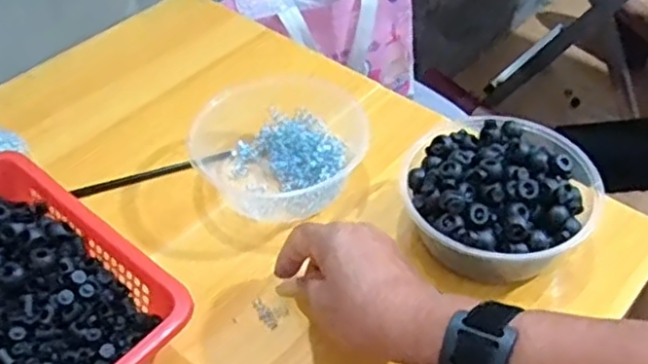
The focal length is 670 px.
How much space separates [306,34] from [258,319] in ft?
1.368

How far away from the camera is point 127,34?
734 mm

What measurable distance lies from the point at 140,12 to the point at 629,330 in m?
0.607

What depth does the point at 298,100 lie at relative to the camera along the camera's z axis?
0.597 meters

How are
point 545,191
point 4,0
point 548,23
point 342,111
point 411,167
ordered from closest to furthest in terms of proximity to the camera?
point 545,191, point 411,167, point 342,111, point 4,0, point 548,23

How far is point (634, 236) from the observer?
0.530 meters

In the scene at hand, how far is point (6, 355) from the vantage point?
42.1cm

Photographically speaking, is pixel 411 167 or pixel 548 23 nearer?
pixel 411 167

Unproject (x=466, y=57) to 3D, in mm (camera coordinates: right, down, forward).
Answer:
(310, -270, 1467)

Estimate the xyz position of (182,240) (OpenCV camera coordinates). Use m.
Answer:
(-0.113, 0.047, 0.540)

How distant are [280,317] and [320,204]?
0.110 meters

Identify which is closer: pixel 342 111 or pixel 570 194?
pixel 570 194

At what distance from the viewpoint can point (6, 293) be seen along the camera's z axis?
43.4 cm

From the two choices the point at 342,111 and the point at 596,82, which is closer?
the point at 342,111

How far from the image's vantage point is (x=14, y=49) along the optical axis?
0.667 meters

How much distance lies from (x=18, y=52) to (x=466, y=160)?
18.01 inches

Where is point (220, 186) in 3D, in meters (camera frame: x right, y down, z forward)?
(-0.082, 0.003, 0.534)

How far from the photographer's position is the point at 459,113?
3.137 feet

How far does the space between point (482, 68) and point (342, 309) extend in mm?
1212

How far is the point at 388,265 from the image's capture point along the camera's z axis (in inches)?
16.35

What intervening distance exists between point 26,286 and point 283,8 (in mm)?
489

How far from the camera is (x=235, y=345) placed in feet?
1.543

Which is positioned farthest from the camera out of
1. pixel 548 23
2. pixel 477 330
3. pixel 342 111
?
pixel 548 23
